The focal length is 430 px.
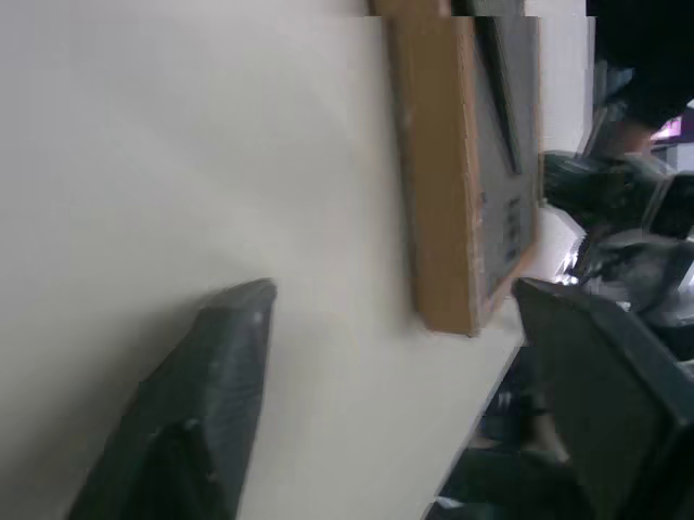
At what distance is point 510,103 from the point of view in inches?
6.82

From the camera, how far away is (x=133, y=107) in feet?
0.24

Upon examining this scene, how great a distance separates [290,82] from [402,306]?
0.09 meters

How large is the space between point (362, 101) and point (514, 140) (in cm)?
9.3

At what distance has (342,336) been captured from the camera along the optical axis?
129 mm

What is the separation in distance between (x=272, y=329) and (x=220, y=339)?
0.114 ft

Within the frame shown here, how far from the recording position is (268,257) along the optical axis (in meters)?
0.10

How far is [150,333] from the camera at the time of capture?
0.08m

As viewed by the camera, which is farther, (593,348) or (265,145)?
(265,145)

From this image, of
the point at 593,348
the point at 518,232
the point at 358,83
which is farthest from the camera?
the point at 518,232

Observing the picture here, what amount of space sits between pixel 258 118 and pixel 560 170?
26.1cm

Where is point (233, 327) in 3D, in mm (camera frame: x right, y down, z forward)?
(-19, 11, 73)

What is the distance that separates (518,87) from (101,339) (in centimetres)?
18.6

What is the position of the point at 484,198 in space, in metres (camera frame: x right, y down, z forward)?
(0.051, -0.024, 0.159)

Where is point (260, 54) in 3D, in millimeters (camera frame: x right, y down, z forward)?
(-19, -46, 94)

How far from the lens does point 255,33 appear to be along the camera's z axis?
9.3cm

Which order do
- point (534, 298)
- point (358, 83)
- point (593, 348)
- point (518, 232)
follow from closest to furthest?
point (593, 348) < point (534, 298) < point (358, 83) < point (518, 232)

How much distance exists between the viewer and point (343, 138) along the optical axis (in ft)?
0.40

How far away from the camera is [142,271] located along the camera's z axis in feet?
0.26

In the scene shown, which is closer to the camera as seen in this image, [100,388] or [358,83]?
[100,388]

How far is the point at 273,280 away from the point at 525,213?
15.8 centimetres

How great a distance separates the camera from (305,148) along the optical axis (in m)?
0.11
